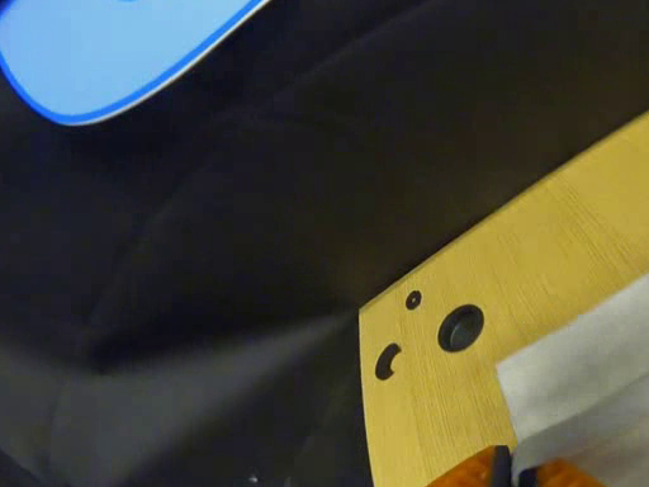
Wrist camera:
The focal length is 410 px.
Is the surface at <242, 382> nearer to the camera than the surface at <545, 142>, or the other way round? Use a full sentence. Between the surface at <545, 142> and the surface at <242, 382>, the one more in the foreground is the surface at <545, 142>.
Is the surface at <353, 31> nearer to the camera than the surface at <263, 166>, or the other way round? Use a full sentence. Between the surface at <263, 166> and the surface at <353, 31>, the one more in the foreground is the surface at <353, 31>.
For this image, determine the depth of the surface at <252, 47>. Use a full sentence. In this image, the depth of the surface at <252, 47> is roughly 0.267 m.
How far away from the viewer does the surface at <500, 367> sit? Use a full sentence. The depth of the surface at <500, 367> is 0.293 m.
Can you tell how far the surface at <321, 91> is from the camera? Use a full sentence. The surface at <321, 91> sits 0.300 m from the camera.
Find the distance between the surface at <353, 31> and the surface at <263, 166>. Use a full sentence. Measured in 3D, the distance from the surface at <353, 31> to the surface at <263, 166> is 0.141 m.
Taking depth into account, what's the distance between the surface at <545, 142> and the surface at <500, 367>? Use a full sentence. The distance separating the surface at <545, 142> and the surface at <500, 367> is roughly 0.257 m.
